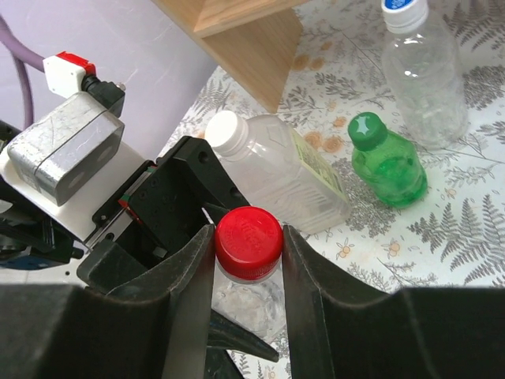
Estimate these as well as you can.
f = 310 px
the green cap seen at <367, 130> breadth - 3 cm
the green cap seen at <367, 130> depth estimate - 27 cm
